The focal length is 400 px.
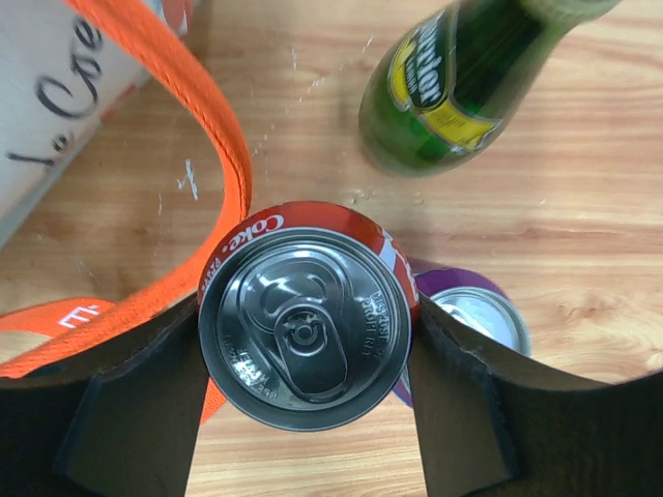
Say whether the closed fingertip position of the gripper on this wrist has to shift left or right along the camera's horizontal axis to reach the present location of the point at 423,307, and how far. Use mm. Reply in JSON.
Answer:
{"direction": "right", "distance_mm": 35}

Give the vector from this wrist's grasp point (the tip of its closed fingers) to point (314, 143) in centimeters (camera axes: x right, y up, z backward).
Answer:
(-0.3, 8.7, -11.6)

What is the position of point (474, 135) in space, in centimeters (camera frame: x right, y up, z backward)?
(5.7, 4.3, -15.7)

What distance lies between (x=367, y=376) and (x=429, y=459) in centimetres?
2.8

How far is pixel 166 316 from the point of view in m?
0.112

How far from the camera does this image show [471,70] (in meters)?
0.131

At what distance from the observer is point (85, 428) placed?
0.063 m

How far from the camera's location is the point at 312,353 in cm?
9.9

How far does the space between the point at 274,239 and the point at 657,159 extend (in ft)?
1.013

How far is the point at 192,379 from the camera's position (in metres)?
0.112

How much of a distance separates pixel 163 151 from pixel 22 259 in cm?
11.4

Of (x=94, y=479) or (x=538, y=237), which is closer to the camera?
(x=94, y=479)

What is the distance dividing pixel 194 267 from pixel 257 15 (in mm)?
179

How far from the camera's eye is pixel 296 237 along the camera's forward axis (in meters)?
0.097

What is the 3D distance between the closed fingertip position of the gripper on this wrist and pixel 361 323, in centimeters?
5.1

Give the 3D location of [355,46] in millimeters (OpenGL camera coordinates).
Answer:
(18, 131, -264)

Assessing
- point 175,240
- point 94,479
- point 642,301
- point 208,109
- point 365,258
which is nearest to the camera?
point 94,479

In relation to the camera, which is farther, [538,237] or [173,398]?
[538,237]

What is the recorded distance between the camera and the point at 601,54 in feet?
0.897

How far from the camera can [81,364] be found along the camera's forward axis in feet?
0.256

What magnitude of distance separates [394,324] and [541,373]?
0.036m

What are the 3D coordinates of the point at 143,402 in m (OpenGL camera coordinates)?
(-0.038, -0.033, -0.083)

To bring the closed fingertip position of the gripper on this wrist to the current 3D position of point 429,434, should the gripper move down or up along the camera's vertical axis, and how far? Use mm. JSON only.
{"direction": "down", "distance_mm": 30}

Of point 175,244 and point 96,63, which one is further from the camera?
point 175,244

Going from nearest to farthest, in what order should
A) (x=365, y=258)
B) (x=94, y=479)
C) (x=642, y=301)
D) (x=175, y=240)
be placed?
1. (x=94, y=479)
2. (x=365, y=258)
3. (x=175, y=240)
4. (x=642, y=301)

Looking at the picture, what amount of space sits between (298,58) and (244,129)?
0.059 metres

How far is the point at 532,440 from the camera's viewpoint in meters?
0.055
